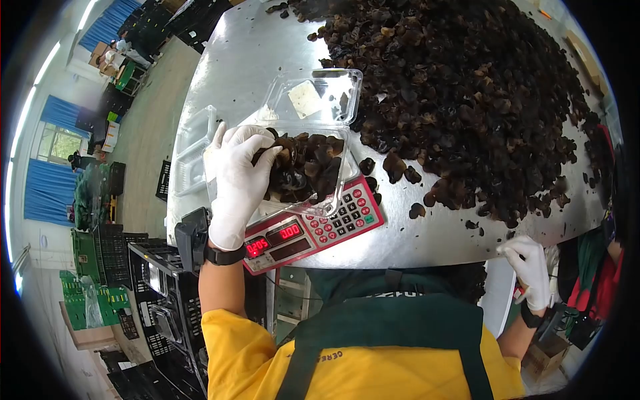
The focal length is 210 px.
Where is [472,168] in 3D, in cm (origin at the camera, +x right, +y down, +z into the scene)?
(29.6, -5.3, 30.4)

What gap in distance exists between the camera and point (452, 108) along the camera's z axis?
0.319m

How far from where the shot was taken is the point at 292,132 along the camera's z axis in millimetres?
345

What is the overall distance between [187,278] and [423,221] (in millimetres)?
534

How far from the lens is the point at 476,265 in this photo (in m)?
0.914

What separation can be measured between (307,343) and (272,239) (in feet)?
0.716

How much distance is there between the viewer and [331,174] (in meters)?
0.271

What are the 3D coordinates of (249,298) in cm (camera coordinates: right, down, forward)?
(-24.2, 36.8, 64.6)

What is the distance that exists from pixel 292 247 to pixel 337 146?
8.12 inches

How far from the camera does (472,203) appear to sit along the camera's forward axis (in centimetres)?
31.9

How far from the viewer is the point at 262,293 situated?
698 mm

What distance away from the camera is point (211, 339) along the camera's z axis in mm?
223

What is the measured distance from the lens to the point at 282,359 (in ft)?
0.649

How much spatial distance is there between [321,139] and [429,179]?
23.5 cm

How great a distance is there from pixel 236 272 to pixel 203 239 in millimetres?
76

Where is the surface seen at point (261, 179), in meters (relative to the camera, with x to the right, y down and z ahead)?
(-0.069, -0.021, 0.249)

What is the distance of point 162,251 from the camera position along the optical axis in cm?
53.9
